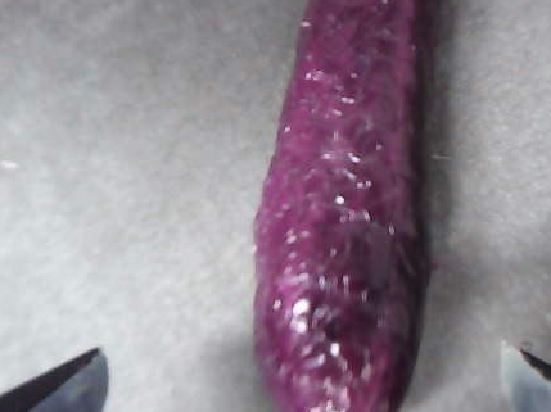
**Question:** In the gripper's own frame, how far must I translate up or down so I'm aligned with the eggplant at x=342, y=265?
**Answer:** 2.1 centimetres up.

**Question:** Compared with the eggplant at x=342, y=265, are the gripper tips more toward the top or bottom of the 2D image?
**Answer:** Bottom.

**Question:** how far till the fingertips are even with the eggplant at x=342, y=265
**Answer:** 0.7 centimetres.

